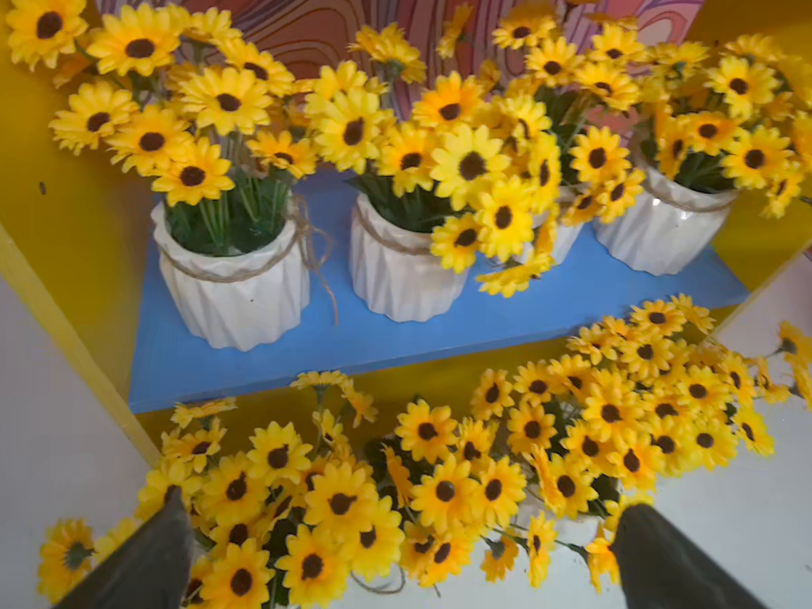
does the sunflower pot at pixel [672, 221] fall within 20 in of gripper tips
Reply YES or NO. YES
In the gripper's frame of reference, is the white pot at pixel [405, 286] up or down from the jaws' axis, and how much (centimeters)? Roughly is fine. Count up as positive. -6
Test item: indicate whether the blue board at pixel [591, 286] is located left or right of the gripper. right
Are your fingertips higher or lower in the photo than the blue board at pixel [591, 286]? lower
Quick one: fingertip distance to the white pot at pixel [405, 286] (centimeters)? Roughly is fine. 21
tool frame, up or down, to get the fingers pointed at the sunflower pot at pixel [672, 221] down
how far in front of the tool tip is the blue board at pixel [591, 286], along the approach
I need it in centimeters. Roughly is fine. 27
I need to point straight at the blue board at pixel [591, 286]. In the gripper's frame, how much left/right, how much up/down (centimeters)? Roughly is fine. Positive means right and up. [16, -9]
